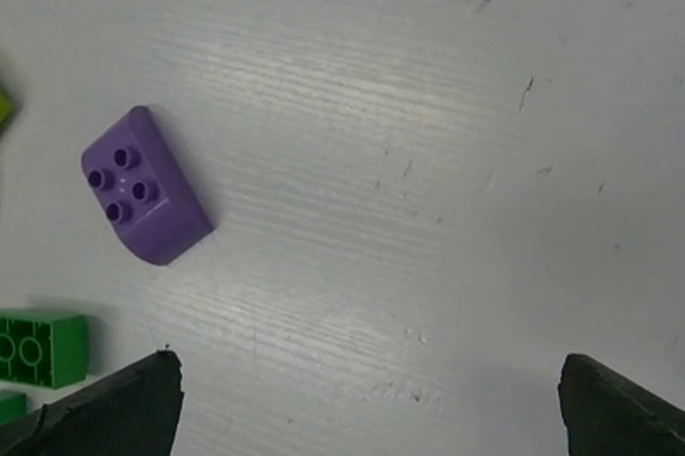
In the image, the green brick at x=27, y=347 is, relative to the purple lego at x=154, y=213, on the left.
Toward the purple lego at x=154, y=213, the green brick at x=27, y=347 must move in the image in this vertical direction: up.
